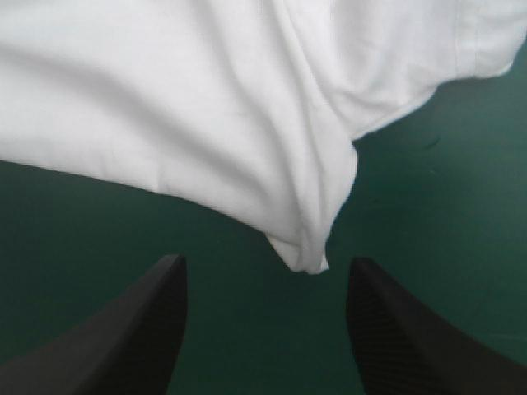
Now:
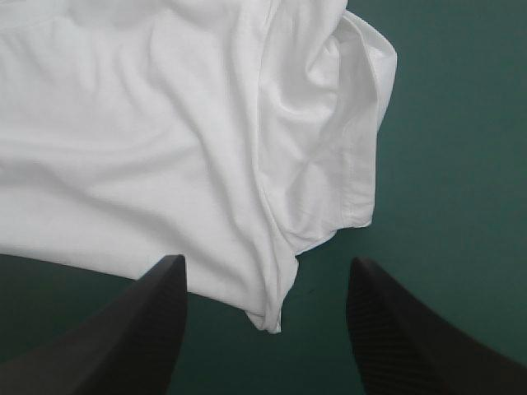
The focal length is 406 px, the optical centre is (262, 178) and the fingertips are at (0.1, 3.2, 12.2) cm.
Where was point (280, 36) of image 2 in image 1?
out of view
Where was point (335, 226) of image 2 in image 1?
[438, 76]
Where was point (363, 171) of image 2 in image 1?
out of view
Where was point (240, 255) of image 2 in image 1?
[253, 142]
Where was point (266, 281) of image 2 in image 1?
[299, 189]
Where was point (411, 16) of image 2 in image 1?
out of view
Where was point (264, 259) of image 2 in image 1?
[295, 150]
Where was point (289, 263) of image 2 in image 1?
[341, 156]
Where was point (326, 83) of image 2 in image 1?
out of view
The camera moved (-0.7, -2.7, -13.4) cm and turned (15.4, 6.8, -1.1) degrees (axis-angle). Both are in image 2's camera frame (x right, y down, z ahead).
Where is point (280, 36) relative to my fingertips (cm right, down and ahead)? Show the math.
Match in image 1: out of view, so can't triangulate
Estimated depth ≈ 30.8 cm
Right of the camera = (x - centre x) * depth / focal length = (280 - 262) * 30.8 / 406 = 1.4 cm
Down from the camera = (y - centre y) * depth / focal length = (36 - 178) * 30.8 / 406 = -10.8 cm
Offset = (right, down, depth) - fingertips = (1.4, -10.8, 30.8) - (0.1, 3.2, 12.2) = (1.3, -14.0, 18.6) cm
Between the fingers? no
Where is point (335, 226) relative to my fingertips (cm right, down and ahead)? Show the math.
Match in image 1: (438, 76)
Lens distortion: small
Corrected for the turn = (438, 76) rotated by (-15.4, -6.8, 1.1) degrees = (380, 192)
Parallax in x = 380 - 335 = 45 px
Pixels from centre = 380 - 262 = 118 px
Depth = (focal length * move right - pixels from centre * move ahead) / parallax = (406 * (-0.7) - 118 * (-13.4)) / 45 = (-284.2 - (-1581.2)) / 45 = 1297 / 45 = 28.8 cm
Right of the camera = (x - centre x) * depth / focal length = (335 - 262) * 28.8 / 406 = 5.2 cm
Down from the camera = (y - centre y) * depth / focal length = (226 - 178) * 28.8 / 406 = 3.4 cm
Offset = (right, down, depth) - fingertips = (5.2, 3.4, 28.8) - (0.1, 3.2, 12.2) = (5.1, 0.2, 16.6) cm
Between the fingers? no
